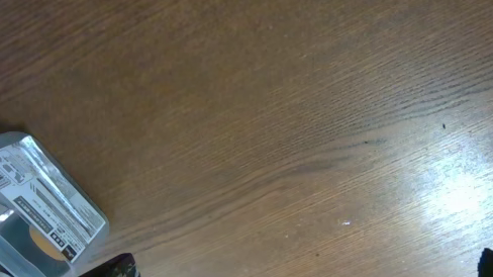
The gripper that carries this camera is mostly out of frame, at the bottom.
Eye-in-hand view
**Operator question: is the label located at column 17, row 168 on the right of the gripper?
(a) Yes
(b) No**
b

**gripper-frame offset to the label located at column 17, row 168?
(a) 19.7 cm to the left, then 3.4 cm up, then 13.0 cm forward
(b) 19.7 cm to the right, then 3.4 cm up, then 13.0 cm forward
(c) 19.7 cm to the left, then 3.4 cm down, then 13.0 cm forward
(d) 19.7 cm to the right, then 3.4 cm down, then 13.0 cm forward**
c

